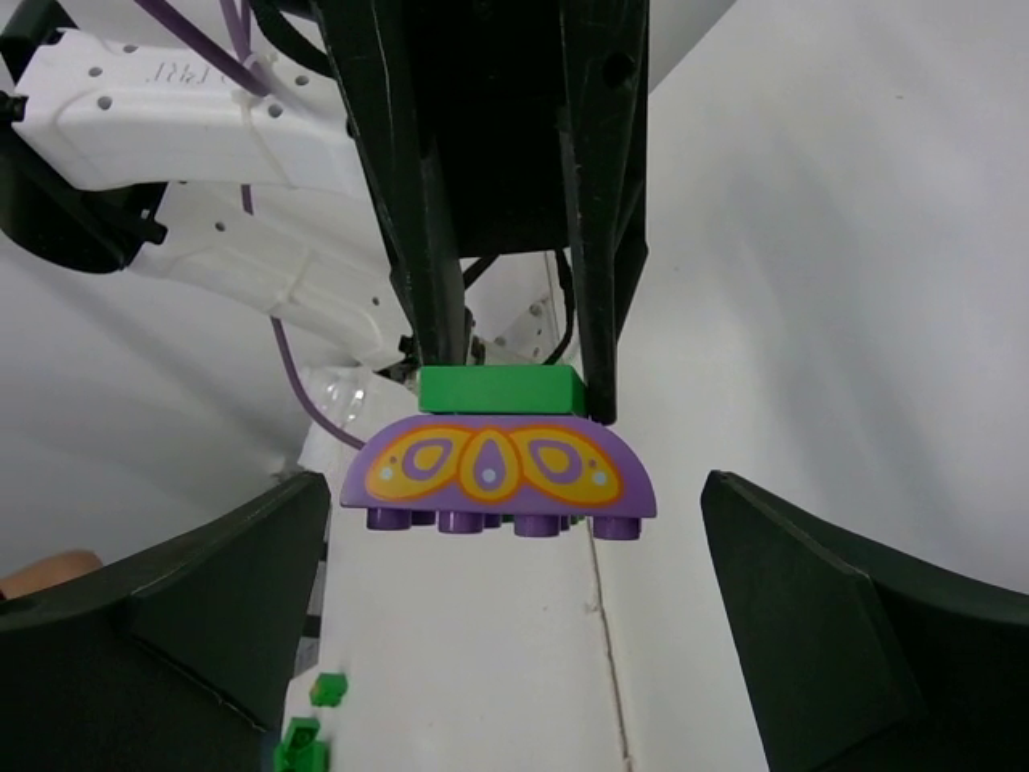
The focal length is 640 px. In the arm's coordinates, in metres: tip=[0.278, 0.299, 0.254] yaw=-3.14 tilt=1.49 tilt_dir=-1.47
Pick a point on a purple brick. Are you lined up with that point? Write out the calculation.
Purple brick: pixel (496, 467)
Where the gripper would land if it went straight down: (514, 485)
Offset right in the image: about 0.018 m, ignoring height (the point only appears left of the landing spot because of the viewpoint)
Offset up in the image: about -0.008 m, ignoring height (the point only appears above the landing spot because of the viewpoint)
Image right, in the arm's axes = (cos(yaw), sin(yaw)) = (cos(-3.14), sin(-3.14)) = (-1.000, -0.002)
Image up, in the arm's axes = (-sin(yaw), cos(yaw)) = (0.002, -1.000)
Move = offset right * image right + offset up * image up = 0.018 * (-1.000, -0.002) + (-0.008) * (0.002, -1.000) = (-0.018, 0.008) m
New position = tip + move = (0.278, 0.299) + (-0.018, 0.008) = (0.260, 0.307) m
Length of the move = sqrt((-0.018)^2 + 0.008^2) = 0.01970 m
Lined up (within 0.02 m)? 0.01970 < 0.02, so yes
